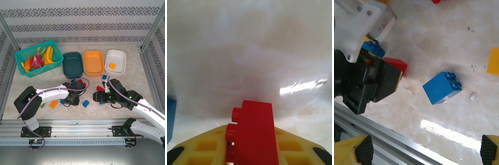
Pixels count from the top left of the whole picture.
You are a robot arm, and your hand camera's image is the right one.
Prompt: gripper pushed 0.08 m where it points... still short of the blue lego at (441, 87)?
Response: Yes

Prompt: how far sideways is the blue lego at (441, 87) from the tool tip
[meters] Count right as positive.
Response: 0.020

